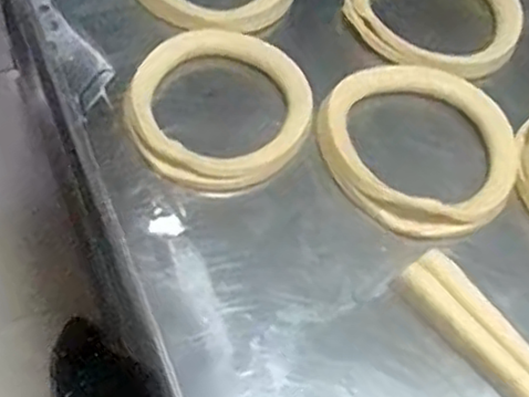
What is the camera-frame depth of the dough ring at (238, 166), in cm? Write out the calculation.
Edge pixels: (123, 110), (313, 110)
Real span across the view ≈ 13.3 cm
Span in pixels = 313 - 123 = 190 px
Focal length ≈ 740 px
Depth = focal length · real span / span in pixels = 740 · 13.3 / 190 = 51.8 cm
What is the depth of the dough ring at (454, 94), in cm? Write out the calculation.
Edge pixels: (320, 151), (518, 151)
Real span across the view ≈ 14.1 cm
Span in pixels = 518 - 320 = 198 px
Depth = focal length · real span / span in pixels = 740 · 14.1 / 198 = 52.7 cm
